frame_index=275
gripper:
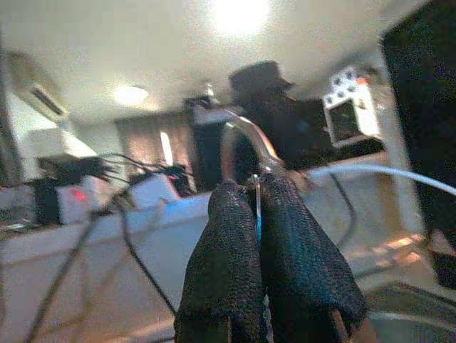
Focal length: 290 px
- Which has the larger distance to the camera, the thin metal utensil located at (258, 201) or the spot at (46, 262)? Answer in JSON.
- {"result": "spot at (46, 262)"}
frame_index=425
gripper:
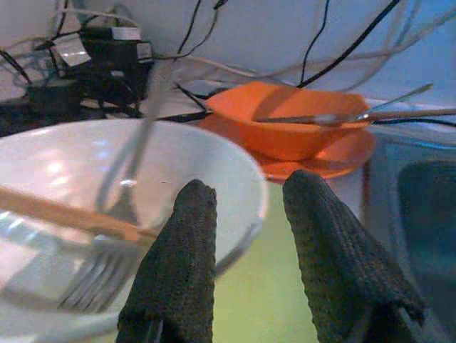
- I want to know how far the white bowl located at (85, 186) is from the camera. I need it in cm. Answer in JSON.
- {"result_cm": 18.9}
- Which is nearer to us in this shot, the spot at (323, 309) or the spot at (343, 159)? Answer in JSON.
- {"result": "spot at (323, 309)"}
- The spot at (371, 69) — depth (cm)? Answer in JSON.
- {"result_cm": 42.6}
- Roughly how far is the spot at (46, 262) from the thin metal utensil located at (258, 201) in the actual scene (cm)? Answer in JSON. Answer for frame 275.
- {"result_cm": 44.4}
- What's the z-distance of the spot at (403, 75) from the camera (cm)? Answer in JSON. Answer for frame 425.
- {"result_cm": 41.5}
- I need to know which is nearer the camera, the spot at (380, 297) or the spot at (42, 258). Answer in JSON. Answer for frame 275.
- {"result": "spot at (42, 258)"}
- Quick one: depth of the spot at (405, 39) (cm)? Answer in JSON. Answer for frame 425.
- {"result_cm": 39.3}
